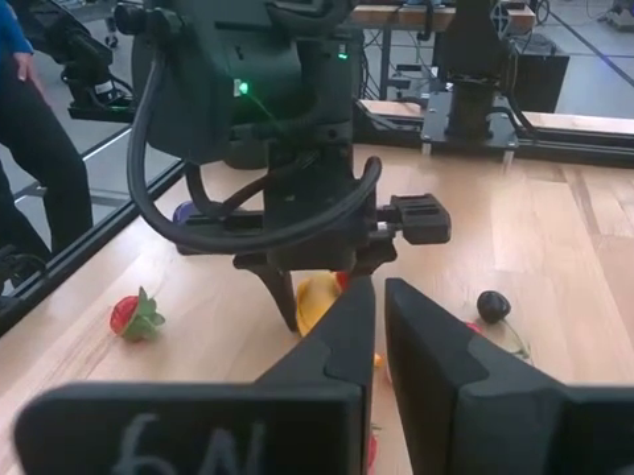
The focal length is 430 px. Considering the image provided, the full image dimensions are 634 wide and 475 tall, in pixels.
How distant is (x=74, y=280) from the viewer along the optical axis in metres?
0.393

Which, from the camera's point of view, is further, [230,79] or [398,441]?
[398,441]

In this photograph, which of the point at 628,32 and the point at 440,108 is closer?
the point at 440,108

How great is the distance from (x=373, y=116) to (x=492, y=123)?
0.166 meters

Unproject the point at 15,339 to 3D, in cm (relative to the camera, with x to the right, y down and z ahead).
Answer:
(-23.1, 7.9, 33.9)

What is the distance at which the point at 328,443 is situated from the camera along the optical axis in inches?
1.45

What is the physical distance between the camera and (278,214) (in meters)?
0.238

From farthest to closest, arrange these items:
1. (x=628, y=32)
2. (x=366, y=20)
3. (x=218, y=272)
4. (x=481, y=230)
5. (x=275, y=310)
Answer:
(x=628, y=32) > (x=366, y=20) > (x=481, y=230) > (x=218, y=272) > (x=275, y=310)

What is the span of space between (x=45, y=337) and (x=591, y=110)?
347.1 centimetres

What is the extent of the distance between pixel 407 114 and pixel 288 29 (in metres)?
0.509

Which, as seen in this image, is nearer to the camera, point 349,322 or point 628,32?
point 349,322

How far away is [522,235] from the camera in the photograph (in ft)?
1.381

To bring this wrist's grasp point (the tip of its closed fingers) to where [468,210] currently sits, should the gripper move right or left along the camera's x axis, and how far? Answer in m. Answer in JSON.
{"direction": "right", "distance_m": 0.151}

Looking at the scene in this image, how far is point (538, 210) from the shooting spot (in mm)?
458

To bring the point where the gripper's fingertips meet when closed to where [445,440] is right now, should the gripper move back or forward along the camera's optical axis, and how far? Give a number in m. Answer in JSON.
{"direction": "back", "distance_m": 0.045}

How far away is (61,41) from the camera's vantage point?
64.2 centimetres

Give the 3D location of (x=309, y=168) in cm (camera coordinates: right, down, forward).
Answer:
(-0.4, -3.9, 24.4)

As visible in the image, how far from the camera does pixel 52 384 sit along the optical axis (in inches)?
11.94

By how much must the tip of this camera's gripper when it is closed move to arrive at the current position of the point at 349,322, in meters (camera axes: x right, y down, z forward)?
(-0.010, -0.002, -0.030)

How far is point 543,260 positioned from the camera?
38.9 cm

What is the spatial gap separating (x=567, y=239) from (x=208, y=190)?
400 mm

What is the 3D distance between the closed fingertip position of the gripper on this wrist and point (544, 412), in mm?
72

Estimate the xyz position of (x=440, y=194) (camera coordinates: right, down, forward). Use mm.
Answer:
(144, -50, 492)

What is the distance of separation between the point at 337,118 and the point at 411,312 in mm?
176

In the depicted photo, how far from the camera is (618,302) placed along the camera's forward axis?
34.1cm

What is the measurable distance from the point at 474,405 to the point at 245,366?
27.5 cm

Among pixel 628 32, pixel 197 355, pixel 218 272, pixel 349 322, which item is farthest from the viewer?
pixel 628 32
